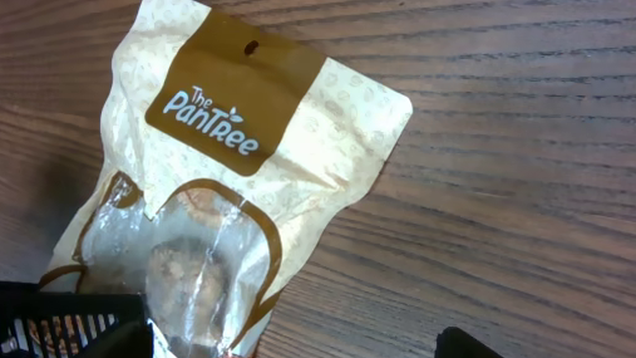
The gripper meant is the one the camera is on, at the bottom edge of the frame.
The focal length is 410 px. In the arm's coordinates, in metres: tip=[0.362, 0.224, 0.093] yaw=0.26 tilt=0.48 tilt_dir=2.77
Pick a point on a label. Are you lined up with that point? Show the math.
Label: at (242, 72)
Spot straight below the gripper: (382, 244)
Offset right in the picture ≈ -0.064 m
Offset up in the picture ≈ 0.077 m
Picture right, in the arm's axes = (cos(yaw), sin(yaw)) = (cos(0.26), sin(0.26)) = (0.966, 0.257)
Picture up, in the arm's axes = (-sin(yaw), cos(yaw)) = (-0.257, 0.966)
Move = offset right * picture right + offset up * picture up = -0.064 * (0.966, 0.257) + 0.077 * (-0.257, 0.966) = (-0.082, 0.058) m
Goal = tip + move = (0.362, 0.224) + (-0.082, 0.058) = (0.280, 0.282) m
Distance to move = sqrt((-0.082)^2 + 0.058^2) = 0.100 m
Lined up (within 0.02 m)? 0.100 >= 0.02, so no
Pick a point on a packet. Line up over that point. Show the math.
Packet: at (251, 130)
Spot straight below the gripper: (382, 244)
Offset right in the picture ≈ -0.057 m
Offset up in the picture ≈ 0.050 m
Picture right, in the arm's axes = (cos(yaw), sin(yaw)) = (cos(0.26), sin(0.26)) = (0.966, 0.257)
Picture up, in the arm's axes = (-sin(yaw), cos(yaw)) = (-0.257, 0.966)
Move = offset right * picture right + offset up * picture up = -0.057 * (0.966, 0.257) + 0.050 * (-0.257, 0.966) = (-0.068, 0.034) m
Goal = tip + move = (0.362, 0.224) + (-0.068, 0.034) = (0.294, 0.258) m
Distance to move = sqrt((-0.068)^2 + 0.034^2) = 0.076 m
Lined up before the move (within 0.02 m)? 0.076 >= 0.02, so no
